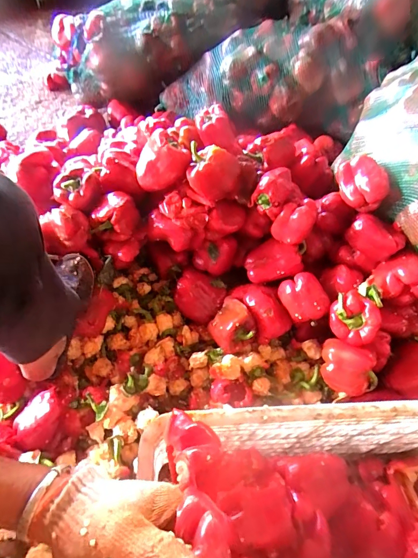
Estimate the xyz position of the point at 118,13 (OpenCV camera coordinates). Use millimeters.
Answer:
(-272, -794, 1056)

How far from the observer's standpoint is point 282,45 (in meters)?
1.01

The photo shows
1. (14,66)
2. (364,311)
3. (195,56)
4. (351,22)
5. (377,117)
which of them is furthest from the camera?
(14,66)

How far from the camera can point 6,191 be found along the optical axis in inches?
12.62

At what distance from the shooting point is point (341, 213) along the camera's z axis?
73.7cm

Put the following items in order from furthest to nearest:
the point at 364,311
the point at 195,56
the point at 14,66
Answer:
1. the point at 14,66
2. the point at 195,56
3. the point at 364,311

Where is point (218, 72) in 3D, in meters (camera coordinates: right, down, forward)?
(0.027, -0.606, 1.036)

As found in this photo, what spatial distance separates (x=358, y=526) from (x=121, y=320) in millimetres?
545

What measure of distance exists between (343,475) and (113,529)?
452mm

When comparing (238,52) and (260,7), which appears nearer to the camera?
(238,52)

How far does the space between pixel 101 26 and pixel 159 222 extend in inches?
28.52

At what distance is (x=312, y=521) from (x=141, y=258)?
1.934ft

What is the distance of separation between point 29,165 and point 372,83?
0.94 m

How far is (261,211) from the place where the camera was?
0.72 m

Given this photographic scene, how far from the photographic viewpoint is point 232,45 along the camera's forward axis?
3.418ft

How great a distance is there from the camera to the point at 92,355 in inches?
28.65

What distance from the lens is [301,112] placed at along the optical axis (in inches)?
41.86

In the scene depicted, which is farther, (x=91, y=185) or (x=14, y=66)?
(x=14, y=66)

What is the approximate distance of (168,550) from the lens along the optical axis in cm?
23.1

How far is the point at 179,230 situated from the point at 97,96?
741mm

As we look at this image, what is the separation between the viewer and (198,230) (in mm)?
686

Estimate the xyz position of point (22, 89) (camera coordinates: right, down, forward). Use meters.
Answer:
(-0.691, -0.699, 1.315)

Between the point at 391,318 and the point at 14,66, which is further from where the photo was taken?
the point at 14,66
